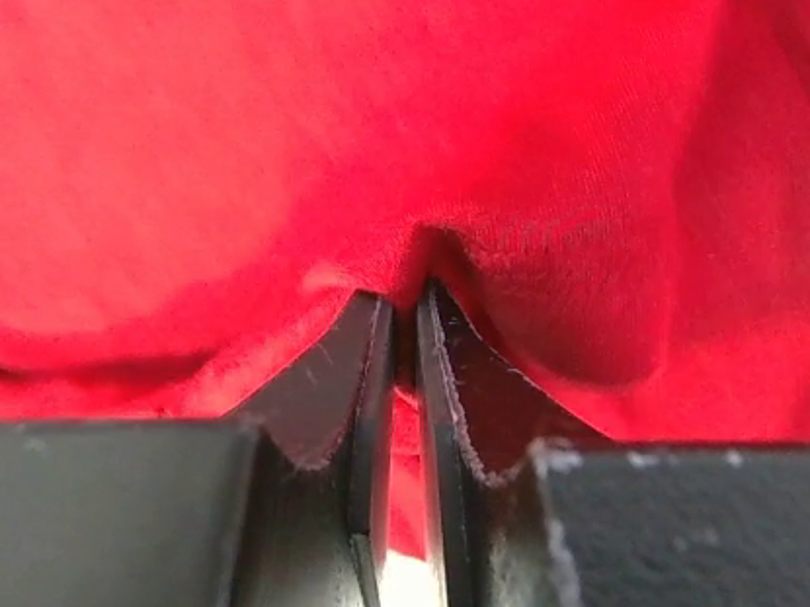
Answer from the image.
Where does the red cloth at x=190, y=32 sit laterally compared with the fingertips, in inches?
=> left 2.5 inches
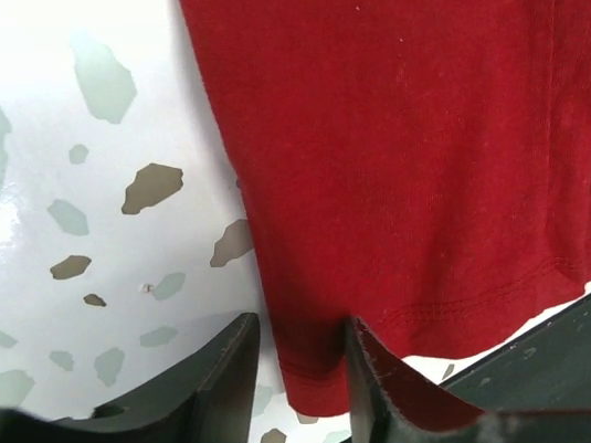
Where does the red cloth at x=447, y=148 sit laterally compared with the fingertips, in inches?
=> right 2.0 inches
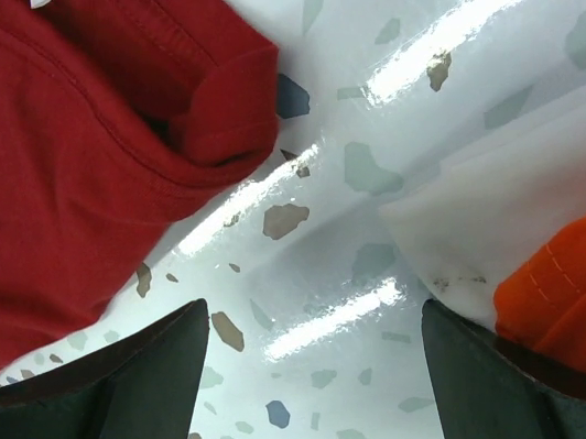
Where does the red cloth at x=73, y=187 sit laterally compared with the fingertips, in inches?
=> left 3.4 inches
